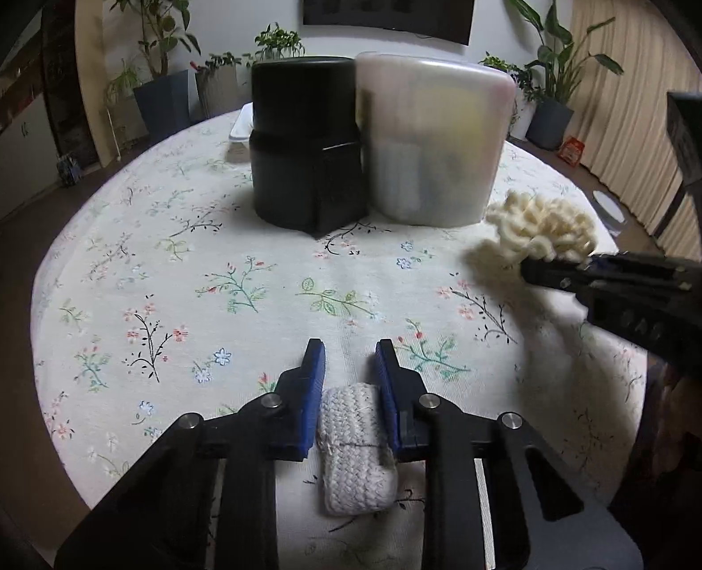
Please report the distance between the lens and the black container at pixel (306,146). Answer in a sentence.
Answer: The distance between the lens and the black container at pixel (306,146) is 0.146 meters.
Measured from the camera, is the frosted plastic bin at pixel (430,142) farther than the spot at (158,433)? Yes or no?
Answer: yes
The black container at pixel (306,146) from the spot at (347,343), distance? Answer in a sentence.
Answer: Going straight from the black container at pixel (306,146) to the spot at (347,343) covers 0.114 meters.
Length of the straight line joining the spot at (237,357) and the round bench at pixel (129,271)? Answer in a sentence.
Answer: Measured point to point, the spot at (237,357) and the round bench at pixel (129,271) are 0.119 meters apart.
